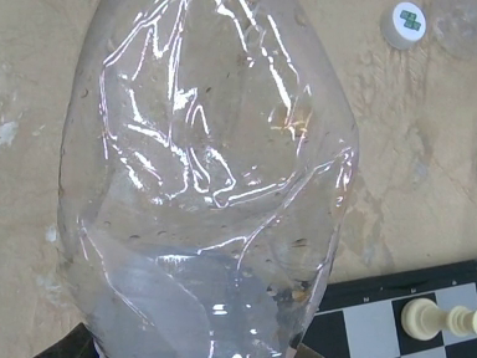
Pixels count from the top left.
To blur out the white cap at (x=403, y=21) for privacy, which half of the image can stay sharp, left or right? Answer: left
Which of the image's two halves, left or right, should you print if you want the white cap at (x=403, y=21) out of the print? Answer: left
